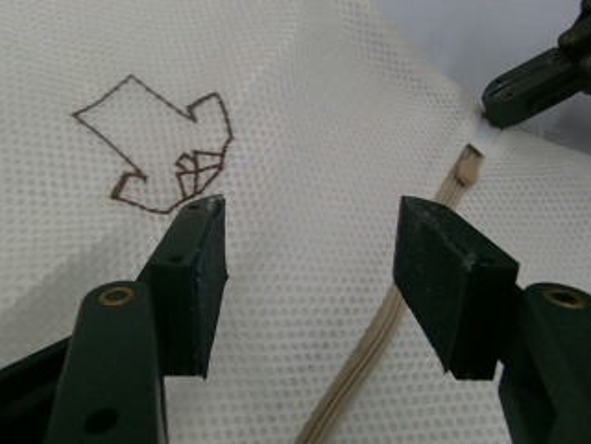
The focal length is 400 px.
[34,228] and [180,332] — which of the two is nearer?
[180,332]

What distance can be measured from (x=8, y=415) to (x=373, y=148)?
0.602ft

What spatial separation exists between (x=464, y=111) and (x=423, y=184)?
0.184 ft

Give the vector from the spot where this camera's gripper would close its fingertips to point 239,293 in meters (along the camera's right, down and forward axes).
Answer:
(-0.026, 0.027, 0.050)

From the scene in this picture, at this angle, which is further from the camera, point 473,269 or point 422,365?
point 422,365

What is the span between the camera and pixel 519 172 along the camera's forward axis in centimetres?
21.9

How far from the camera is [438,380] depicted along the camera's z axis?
0.168m

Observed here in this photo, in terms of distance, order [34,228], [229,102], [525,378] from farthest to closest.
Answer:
[229,102], [34,228], [525,378]

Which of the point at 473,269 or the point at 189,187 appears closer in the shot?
the point at 473,269

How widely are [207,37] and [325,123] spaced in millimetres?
72

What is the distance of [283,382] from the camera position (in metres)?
0.156

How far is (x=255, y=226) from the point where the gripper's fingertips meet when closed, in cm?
6.5

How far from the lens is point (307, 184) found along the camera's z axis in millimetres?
189

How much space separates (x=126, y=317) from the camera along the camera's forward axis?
6.6 centimetres

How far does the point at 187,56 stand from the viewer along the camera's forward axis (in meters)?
0.190

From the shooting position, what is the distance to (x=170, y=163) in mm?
169

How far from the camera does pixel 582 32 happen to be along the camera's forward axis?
21.1 centimetres

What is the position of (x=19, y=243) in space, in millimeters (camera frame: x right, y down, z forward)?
(-101, 8, 140)

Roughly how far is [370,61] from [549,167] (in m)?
0.112

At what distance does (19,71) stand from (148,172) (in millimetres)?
71

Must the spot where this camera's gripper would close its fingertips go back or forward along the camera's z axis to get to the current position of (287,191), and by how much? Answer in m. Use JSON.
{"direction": "forward", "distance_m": 0.071}

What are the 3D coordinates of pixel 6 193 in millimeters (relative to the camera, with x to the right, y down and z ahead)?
(-110, -11, 145)

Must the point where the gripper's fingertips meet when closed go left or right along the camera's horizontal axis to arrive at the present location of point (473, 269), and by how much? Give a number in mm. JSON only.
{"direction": "right", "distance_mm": 30}

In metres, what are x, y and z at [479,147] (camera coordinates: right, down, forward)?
(0.099, -0.041, 0.223)

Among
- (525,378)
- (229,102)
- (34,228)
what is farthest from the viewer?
(229,102)

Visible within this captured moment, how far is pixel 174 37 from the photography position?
0.627ft
